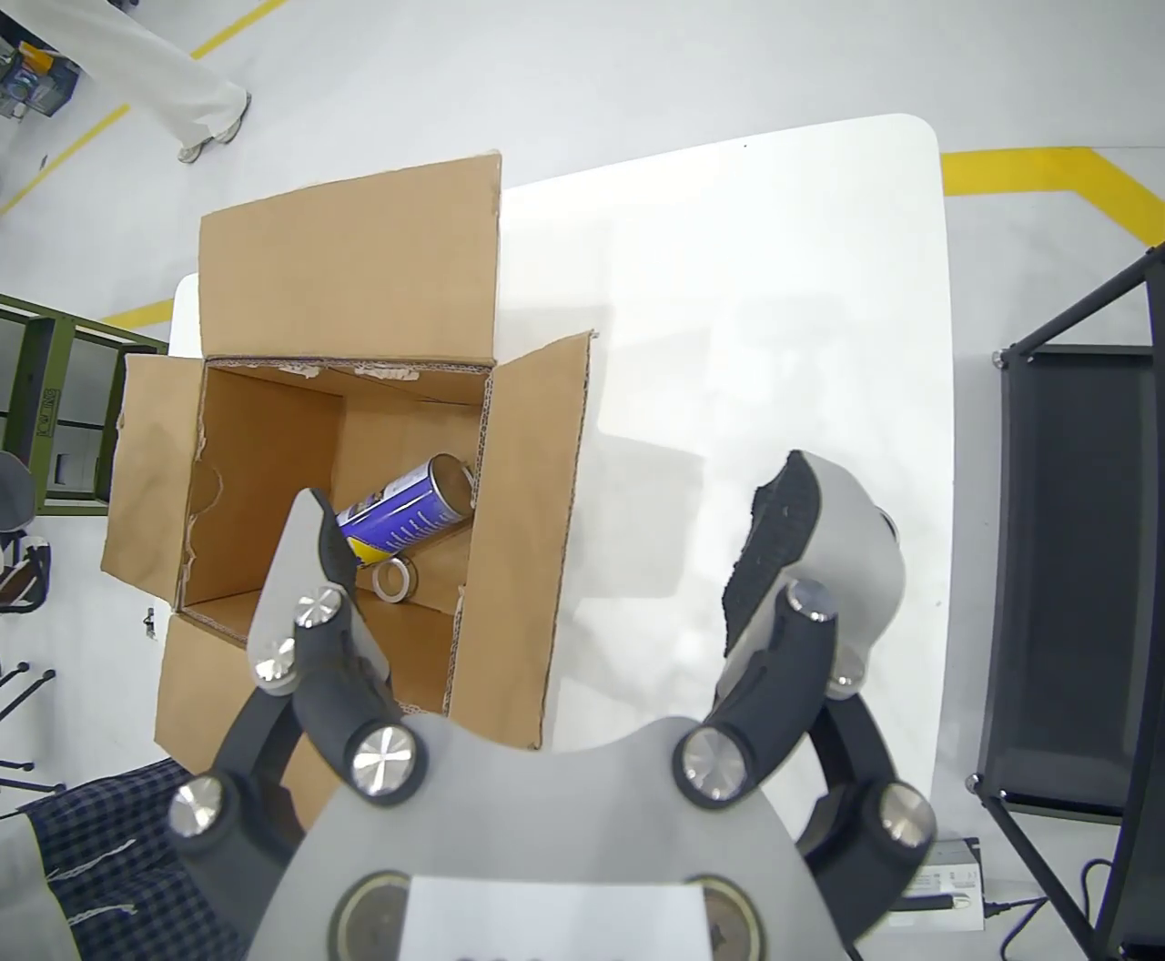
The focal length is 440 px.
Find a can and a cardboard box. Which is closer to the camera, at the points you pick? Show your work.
Can: pixel (422, 501), depth ≈ 39.2 cm
Cardboard box: pixel (346, 301), depth ≈ 30.3 cm
Comparison: 30.3 < 39.2
Closer to the camera: cardboard box
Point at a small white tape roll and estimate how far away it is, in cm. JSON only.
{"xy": [406, 571], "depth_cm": 46.0}
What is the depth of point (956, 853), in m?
0.670
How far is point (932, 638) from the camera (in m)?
0.300
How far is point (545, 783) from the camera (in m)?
0.057
